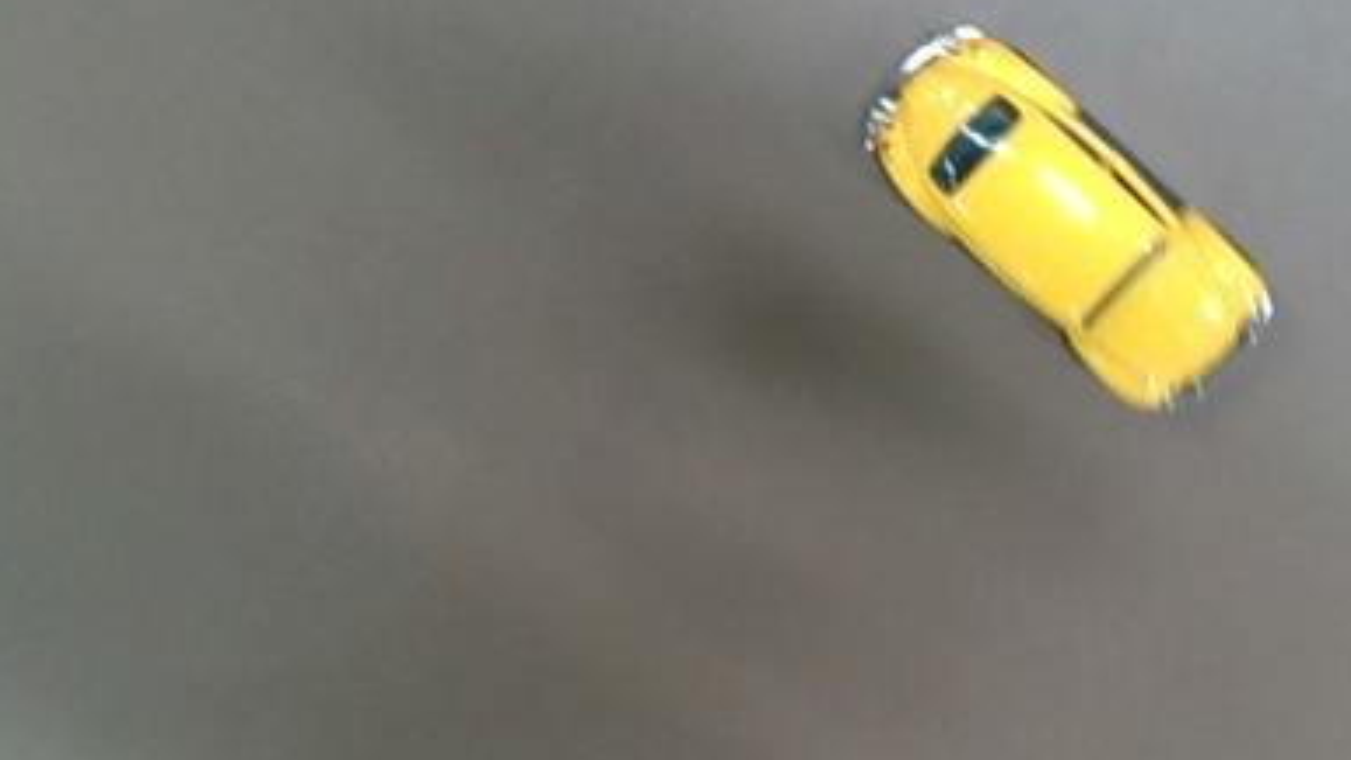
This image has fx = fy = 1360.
Question: Does the car stretch wider than 10 cm?
A: Yes B: No
Answer: B

Question: Give me the longest visible dimension of the car.
A: 18.1 cm B: 10.6 cm
Answer: B

Question: I want to know how far the car is from the camera.
A: 58.4 cm B: 108.2 cm C: 31.5 cm
Answer: C

